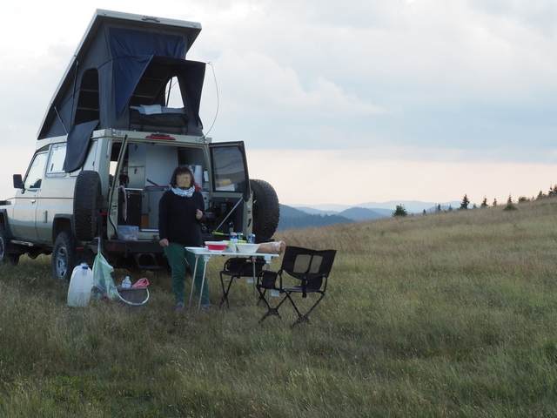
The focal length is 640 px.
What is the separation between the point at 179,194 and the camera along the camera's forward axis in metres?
7.28

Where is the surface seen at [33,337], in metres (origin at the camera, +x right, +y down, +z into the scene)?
(-2.08, 1.09, 5.40)

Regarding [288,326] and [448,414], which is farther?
[288,326]

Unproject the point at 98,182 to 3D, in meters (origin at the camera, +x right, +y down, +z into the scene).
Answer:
(-2.33, -0.34, 8.24)

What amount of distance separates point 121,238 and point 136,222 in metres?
0.82

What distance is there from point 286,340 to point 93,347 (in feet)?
5.55

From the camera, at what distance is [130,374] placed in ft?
15.9

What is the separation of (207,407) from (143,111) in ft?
18.6

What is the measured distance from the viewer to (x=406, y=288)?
840 cm

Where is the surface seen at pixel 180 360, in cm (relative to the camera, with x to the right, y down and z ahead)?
(-78, 121, 505)

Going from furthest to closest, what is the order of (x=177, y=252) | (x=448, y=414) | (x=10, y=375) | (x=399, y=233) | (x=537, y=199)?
(x=537, y=199), (x=399, y=233), (x=177, y=252), (x=10, y=375), (x=448, y=414)

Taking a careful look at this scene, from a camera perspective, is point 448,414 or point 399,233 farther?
point 399,233

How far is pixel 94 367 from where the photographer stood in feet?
16.6

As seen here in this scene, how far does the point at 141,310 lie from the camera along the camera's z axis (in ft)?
23.5

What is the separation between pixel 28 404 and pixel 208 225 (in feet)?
18.0

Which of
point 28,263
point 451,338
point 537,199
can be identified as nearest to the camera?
point 451,338

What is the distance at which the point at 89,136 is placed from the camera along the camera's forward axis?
8852 mm

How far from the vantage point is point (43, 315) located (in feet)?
20.2

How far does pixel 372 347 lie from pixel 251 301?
2503mm

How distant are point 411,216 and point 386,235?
1292 centimetres

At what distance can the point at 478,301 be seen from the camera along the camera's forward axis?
737 cm

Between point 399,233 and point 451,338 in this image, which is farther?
point 399,233

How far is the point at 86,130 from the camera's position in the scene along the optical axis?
9.02 meters
